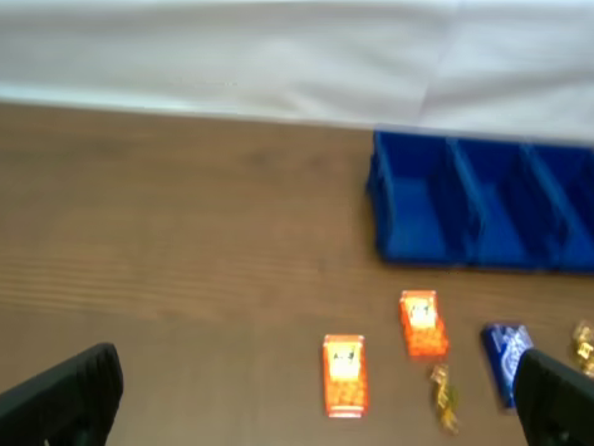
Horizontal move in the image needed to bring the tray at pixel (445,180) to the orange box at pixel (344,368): left.
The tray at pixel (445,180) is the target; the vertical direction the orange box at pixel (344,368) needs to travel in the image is up.
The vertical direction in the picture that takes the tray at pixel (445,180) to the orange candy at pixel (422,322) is down.
